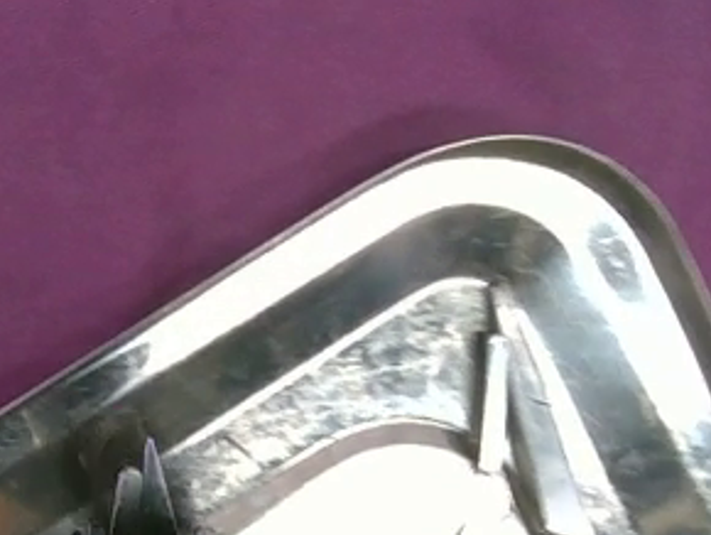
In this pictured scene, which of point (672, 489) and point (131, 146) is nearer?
point (131, 146)

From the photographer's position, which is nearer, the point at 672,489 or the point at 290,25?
the point at 290,25

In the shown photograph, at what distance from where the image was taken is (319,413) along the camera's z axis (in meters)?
0.153

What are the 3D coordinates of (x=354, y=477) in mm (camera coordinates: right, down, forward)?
(0, 34, 156)

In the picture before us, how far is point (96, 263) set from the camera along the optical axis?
14.2 cm

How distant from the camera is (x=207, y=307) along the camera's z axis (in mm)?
146

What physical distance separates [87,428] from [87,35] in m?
0.059

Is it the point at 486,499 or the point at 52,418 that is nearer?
the point at 52,418

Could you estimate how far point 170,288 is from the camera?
0.146 metres

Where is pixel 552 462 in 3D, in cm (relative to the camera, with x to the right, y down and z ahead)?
(3.3, 3.3, 16.4)

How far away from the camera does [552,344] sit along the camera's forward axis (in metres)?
0.161

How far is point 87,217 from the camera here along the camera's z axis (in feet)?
0.463

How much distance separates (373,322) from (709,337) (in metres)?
0.057

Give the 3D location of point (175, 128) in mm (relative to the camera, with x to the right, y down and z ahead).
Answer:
(-27, -21, 143)

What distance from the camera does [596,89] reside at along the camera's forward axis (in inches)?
6.31

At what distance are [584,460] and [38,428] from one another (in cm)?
9.1

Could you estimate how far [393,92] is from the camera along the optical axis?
152 millimetres

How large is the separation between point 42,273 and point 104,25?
0.037 m

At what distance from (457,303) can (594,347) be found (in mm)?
24

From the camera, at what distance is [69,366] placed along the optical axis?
0.467 feet
